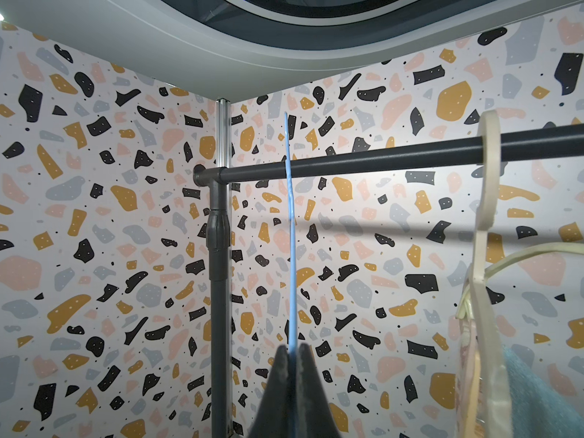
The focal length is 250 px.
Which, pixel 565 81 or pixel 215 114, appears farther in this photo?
pixel 215 114

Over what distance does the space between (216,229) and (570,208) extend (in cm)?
53.0

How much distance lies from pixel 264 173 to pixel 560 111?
47.0 cm

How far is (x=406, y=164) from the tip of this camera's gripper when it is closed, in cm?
17.0

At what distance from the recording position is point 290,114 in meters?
0.635

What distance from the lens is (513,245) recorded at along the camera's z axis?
0.409 metres

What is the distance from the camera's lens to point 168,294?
63.6cm

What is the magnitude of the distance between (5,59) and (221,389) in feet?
2.016

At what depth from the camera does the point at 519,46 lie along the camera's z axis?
40.1 cm

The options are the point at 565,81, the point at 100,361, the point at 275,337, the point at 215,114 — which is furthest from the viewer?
the point at 215,114

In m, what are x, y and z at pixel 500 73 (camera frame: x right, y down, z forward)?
(0.356, -0.231, 0.415)

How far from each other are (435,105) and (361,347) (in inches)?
19.46

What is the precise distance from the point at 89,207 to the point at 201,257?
0.945 feet

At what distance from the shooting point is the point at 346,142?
22.03 inches

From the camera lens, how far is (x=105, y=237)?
0.527 m

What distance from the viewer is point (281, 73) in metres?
0.573

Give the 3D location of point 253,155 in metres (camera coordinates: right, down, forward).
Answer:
(-0.110, -0.170, 0.701)

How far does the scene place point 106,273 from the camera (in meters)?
0.529

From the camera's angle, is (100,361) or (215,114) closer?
(100,361)

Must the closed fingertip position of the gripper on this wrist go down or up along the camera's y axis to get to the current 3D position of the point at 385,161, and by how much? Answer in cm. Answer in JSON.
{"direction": "up", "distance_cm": 9.6}

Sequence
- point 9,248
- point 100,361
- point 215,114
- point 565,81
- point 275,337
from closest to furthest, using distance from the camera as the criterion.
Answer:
point 565,81, point 9,248, point 100,361, point 275,337, point 215,114

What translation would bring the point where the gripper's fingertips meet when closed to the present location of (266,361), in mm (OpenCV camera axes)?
(-73, 327, 601)

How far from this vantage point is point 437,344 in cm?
47.1

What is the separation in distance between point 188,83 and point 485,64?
641mm

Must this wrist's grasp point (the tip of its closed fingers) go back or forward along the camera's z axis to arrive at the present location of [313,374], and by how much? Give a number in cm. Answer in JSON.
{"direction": "back", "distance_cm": 1.9}

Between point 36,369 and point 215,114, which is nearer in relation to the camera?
point 36,369

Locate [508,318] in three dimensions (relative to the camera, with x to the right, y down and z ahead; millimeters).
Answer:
(366, 156, 411)
